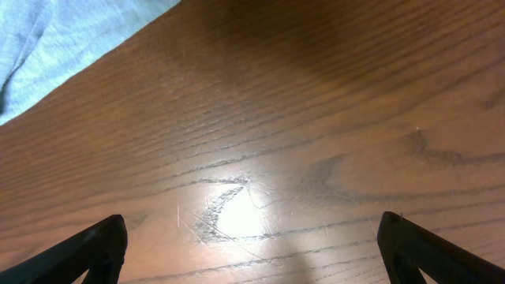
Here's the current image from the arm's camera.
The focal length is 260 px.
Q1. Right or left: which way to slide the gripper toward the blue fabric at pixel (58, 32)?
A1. I'm going with left.

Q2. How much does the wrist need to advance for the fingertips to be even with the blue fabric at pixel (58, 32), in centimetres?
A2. That'd be 12.1 cm.

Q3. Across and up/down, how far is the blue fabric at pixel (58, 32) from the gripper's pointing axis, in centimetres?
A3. Move the gripper 13.5 cm left and 6.6 cm up.

